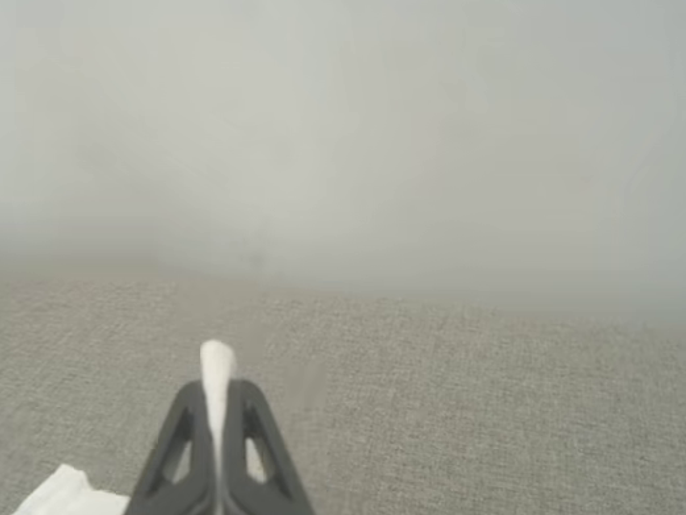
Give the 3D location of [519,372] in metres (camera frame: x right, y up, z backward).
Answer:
(0.050, -0.033, -0.195)

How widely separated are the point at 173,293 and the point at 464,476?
10.8 cm

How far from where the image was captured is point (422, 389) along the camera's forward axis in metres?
0.188

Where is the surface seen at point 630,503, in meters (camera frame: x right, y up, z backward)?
(0.071, -0.061, -0.166)

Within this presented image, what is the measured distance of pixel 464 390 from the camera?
18.8cm

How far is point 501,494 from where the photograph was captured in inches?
6.49

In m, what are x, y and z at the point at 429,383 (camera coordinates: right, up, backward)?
(0.024, -0.036, -0.189)

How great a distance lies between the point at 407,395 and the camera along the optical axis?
0.185 metres

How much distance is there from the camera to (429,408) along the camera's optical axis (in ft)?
0.600

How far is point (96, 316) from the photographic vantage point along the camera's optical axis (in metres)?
0.202

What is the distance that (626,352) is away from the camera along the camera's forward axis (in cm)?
20.3

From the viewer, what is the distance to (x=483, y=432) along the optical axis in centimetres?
17.8

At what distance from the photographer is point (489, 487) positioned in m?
0.166
